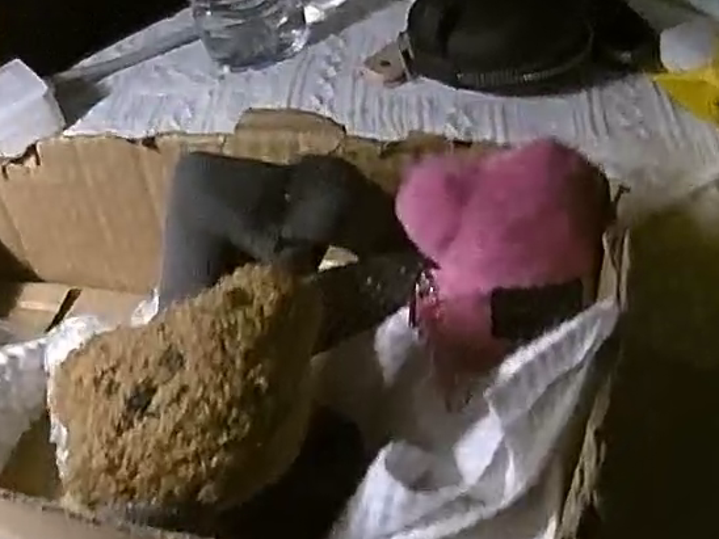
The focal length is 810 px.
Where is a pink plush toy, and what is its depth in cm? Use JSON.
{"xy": [508, 224], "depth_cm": 18.6}
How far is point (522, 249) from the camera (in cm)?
18.8
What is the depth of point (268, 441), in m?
0.174
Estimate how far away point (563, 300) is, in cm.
19.3
